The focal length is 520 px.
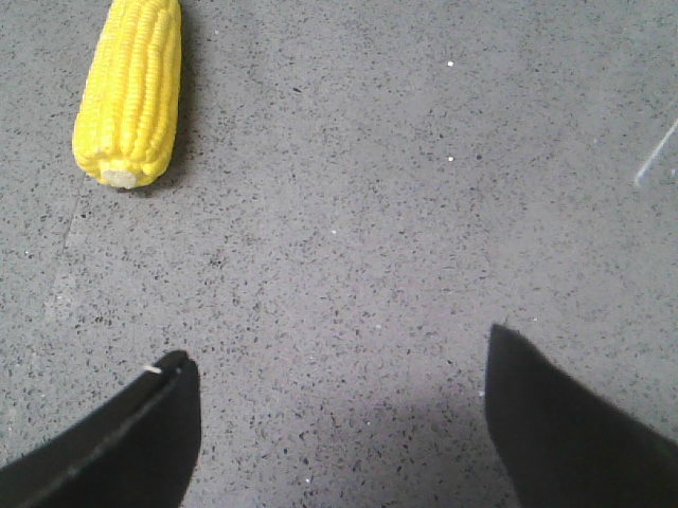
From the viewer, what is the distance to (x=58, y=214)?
0.298 m

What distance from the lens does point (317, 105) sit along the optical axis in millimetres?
340

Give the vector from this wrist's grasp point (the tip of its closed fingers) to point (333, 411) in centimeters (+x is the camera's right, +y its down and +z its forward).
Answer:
(-0.4, 4.7, 12.8)

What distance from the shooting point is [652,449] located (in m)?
0.072

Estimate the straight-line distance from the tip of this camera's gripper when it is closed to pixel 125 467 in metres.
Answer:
0.050

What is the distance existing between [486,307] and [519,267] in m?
0.032

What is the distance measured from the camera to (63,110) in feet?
1.106

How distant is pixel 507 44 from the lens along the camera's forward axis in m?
0.369

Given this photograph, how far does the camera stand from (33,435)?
23.9cm

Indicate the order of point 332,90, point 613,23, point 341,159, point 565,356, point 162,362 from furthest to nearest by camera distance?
point 613,23 → point 332,90 → point 341,159 → point 565,356 → point 162,362

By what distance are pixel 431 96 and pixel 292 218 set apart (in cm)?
12.9

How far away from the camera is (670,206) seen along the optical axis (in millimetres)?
302

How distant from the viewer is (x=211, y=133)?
12.92 inches

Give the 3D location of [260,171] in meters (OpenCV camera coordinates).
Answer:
(-0.045, -0.042, 0.313)

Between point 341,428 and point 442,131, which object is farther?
point 442,131

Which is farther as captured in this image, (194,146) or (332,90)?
(332,90)

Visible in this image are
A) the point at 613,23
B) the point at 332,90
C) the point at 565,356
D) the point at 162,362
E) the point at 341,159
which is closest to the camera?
the point at 162,362

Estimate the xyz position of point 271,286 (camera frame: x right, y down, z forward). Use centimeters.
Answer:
(-3.4, 2.4, 27.6)

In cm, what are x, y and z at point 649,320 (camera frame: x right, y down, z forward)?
(16.0, 4.0, 26.7)

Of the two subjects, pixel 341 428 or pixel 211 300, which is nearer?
pixel 341 428

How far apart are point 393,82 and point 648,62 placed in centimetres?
17.7

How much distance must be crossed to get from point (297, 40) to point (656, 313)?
28.1 centimetres

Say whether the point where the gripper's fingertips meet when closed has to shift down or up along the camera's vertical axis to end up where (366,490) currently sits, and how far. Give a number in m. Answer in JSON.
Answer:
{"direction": "down", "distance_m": 0.076}

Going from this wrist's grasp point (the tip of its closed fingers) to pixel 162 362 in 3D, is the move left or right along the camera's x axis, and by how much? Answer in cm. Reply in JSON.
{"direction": "left", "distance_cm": 3.8}

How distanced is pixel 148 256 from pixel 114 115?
7.6cm

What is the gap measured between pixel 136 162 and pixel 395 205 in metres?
0.145

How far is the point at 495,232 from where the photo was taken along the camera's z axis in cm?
29.3
